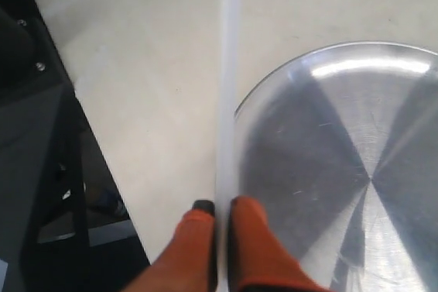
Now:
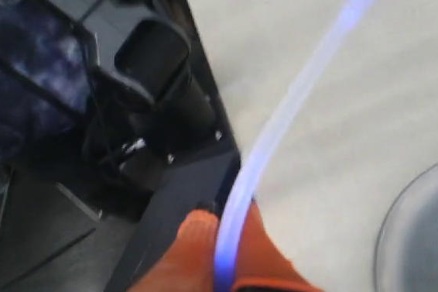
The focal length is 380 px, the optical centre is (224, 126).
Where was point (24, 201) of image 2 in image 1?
out of view
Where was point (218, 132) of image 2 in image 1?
[40, 64]
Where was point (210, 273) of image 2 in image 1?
on the gripper
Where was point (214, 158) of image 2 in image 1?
[41, 94]
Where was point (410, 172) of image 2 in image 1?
[245, 85]
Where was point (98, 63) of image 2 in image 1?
out of view
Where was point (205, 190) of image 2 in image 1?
[35, 132]
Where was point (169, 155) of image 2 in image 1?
out of view
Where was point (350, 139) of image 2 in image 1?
[189, 56]
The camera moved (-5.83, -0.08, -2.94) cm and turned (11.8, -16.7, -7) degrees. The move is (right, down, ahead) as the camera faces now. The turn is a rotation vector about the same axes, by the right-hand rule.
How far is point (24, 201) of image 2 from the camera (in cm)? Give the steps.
Same point in image 1: out of view, so can't triangulate
Depth by eye ≈ 184.5 cm
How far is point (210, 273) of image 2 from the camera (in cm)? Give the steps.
Same point in image 1: it moves with the camera, so can't triangulate
Depth by eye ≈ 7.6 cm
